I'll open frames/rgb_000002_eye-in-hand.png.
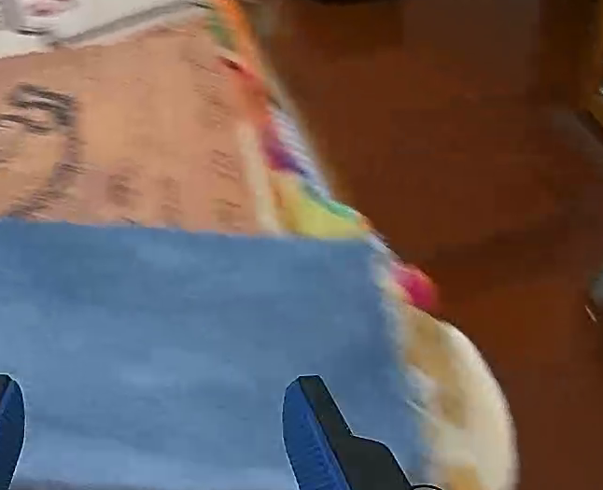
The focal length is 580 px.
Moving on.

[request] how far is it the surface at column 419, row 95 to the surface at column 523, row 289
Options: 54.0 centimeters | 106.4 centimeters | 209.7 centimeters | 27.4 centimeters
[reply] 54.0 centimeters
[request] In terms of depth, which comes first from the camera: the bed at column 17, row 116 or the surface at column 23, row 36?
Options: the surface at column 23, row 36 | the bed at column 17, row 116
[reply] the bed at column 17, row 116
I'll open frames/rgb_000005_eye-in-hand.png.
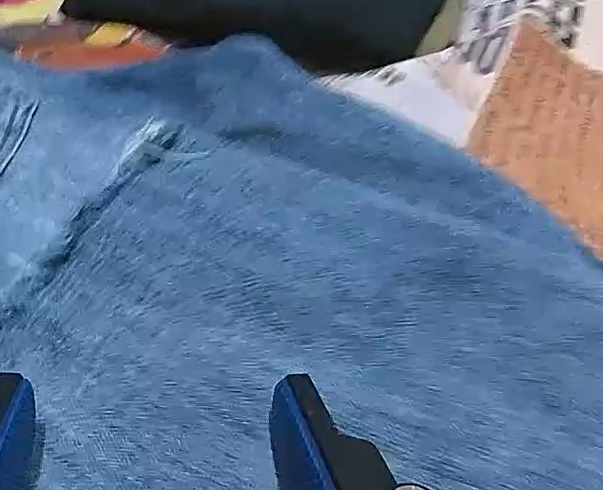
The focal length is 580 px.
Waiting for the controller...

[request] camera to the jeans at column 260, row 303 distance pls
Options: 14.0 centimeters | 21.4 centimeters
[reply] 14.0 centimeters
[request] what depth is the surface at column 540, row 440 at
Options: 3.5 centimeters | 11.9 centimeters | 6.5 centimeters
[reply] 11.9 centimeters
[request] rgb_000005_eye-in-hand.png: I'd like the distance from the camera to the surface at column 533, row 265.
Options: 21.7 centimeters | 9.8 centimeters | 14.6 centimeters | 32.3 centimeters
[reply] 14.6 centimeters
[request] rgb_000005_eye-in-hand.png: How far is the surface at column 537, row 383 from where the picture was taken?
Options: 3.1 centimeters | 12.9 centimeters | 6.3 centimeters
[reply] 12.9 centimeters
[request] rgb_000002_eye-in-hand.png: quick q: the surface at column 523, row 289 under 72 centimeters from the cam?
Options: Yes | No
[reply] No
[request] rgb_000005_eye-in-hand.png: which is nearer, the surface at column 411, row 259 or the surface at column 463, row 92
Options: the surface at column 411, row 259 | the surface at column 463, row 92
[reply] the surface at column 411, row 259
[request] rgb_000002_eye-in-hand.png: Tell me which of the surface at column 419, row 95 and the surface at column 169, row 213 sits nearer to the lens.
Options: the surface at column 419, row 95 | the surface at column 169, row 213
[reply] the surface at column 169, row 213
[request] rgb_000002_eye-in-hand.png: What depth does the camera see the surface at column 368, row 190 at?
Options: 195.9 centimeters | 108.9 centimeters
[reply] 108.9 centimeters
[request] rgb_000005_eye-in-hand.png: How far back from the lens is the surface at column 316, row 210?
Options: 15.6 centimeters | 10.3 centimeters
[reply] 15.6 centimeters
